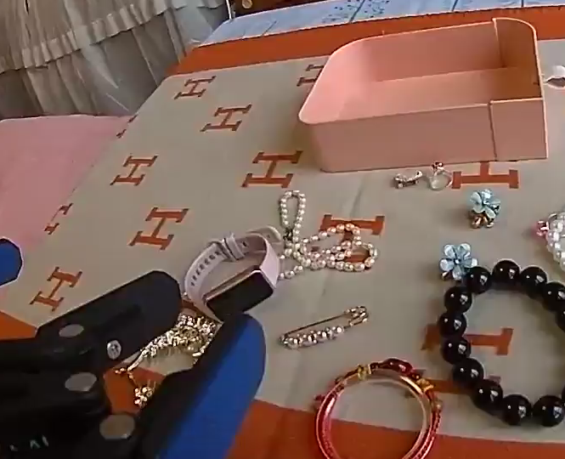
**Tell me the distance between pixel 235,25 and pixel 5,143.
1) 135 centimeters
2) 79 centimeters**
2

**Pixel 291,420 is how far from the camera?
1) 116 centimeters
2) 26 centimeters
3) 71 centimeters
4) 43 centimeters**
2

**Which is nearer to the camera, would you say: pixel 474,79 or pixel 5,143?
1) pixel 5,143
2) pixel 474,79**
2

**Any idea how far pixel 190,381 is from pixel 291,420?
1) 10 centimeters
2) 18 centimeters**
2

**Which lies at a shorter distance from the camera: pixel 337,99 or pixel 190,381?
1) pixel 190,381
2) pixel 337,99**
1

